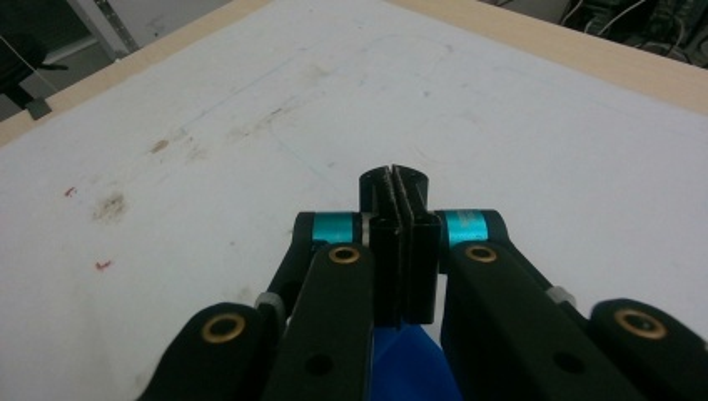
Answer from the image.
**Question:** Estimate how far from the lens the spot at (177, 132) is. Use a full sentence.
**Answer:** From the viewpoint of this photo, the spot at (177, 132) is 0.325 metres away.

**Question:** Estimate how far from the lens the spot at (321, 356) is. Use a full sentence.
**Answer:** From the viewpoint of this photo, the spot at (321, 356) is 0.050 metres away.

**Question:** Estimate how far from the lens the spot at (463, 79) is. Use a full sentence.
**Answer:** From the viewpoint of this photo, the spot at (463, 79) is 0.302 metres away.

